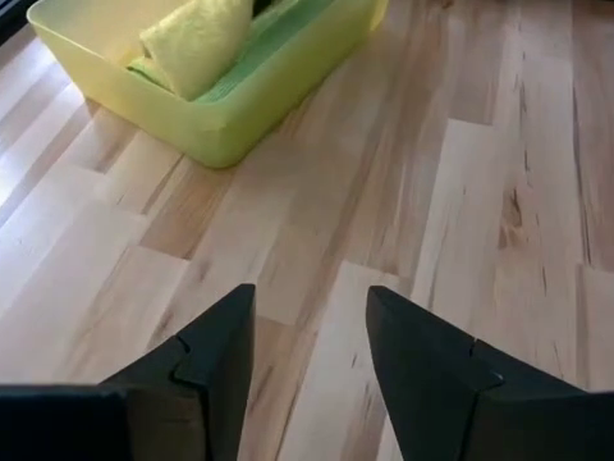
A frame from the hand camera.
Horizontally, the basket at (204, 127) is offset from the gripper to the left.
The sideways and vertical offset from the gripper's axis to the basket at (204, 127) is 5.7 cm to the left and 3.1 cm up.
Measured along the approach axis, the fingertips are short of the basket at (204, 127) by 16.1 cm.
